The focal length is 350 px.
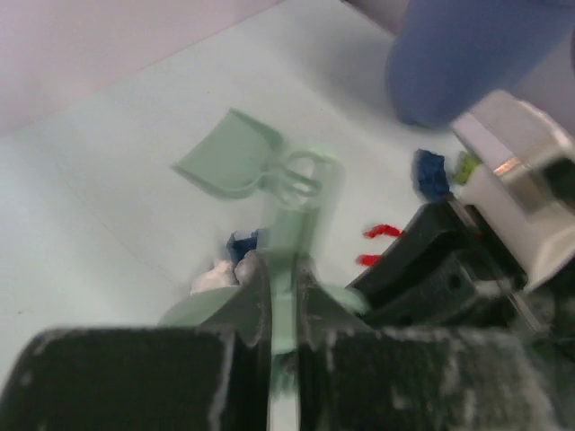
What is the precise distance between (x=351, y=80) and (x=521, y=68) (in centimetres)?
28.1

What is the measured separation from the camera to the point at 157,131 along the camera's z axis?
551 millimetres

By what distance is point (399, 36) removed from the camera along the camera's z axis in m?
0.564

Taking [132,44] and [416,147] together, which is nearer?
[132,44]

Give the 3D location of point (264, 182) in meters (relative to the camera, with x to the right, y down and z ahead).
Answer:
(-0.040, -0.055, 0.539)

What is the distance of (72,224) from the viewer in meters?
0.464

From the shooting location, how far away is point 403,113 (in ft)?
2.015

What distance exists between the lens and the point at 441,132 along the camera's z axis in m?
0.643

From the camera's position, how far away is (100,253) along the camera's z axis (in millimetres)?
453

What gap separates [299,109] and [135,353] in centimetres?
61.9

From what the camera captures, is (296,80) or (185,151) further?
(296,80)

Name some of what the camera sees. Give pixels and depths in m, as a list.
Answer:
- green handle (289,229): 0.131 m

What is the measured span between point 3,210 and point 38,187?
0.050 metres

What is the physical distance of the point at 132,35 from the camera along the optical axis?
0.534 m

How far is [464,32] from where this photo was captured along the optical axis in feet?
1.481

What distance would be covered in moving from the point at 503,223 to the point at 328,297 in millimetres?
114

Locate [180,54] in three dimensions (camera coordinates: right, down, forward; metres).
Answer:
(-0.199, -0.296, 0.629)

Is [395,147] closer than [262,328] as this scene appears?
No
